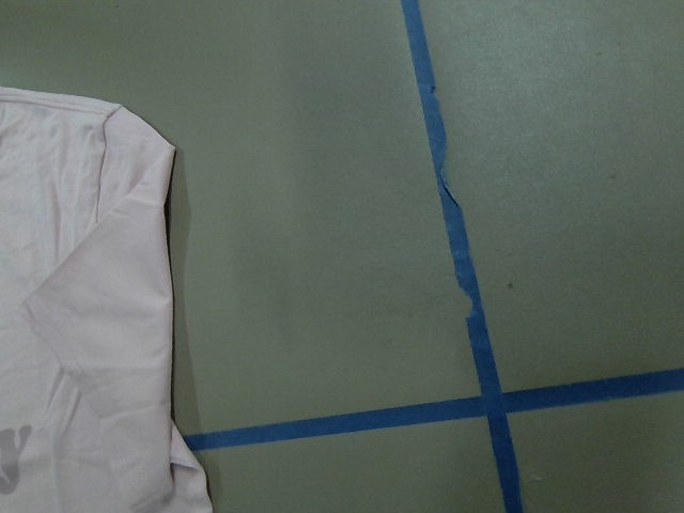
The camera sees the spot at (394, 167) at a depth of 11.3 in.
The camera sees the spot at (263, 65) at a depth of 12.9 in.
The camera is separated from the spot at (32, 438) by 13.4 in.
